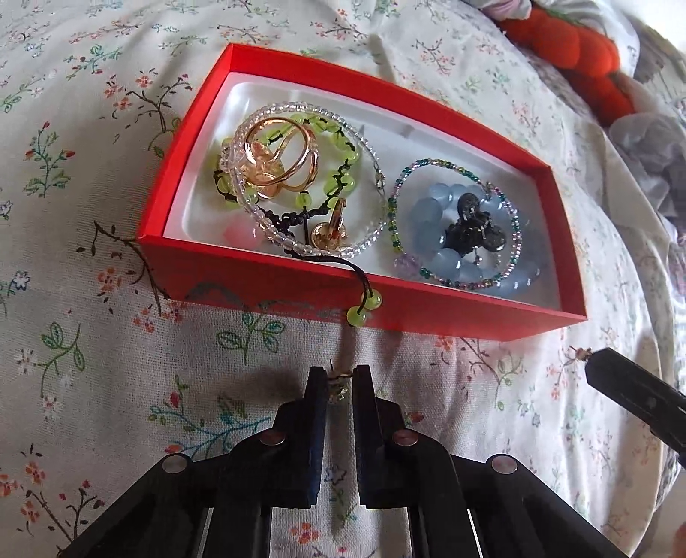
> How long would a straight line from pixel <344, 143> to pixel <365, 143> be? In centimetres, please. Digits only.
1.0
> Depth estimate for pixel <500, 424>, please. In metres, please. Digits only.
0.148
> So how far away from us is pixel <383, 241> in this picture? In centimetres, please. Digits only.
11.3
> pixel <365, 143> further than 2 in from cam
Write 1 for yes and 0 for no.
1
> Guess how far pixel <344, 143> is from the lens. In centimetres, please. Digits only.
11.8
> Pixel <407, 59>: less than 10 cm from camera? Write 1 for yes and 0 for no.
0
